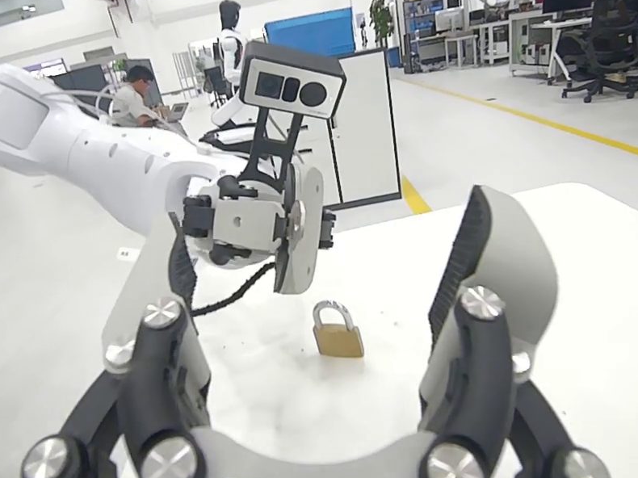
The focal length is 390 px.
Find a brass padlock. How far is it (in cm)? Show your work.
Location: (337, 341)
Opposite edges: (313, 329), (358, 329)
Apparent size = 358 - 313 = 45 px
True size ≈ 4.3 cm
Distance from the camera = focal length · true size / apparent size = 390 · 4.3 / 45 = 37.3 cm
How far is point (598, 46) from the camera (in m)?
3.456
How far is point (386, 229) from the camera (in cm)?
57.9
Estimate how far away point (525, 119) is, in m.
3.260
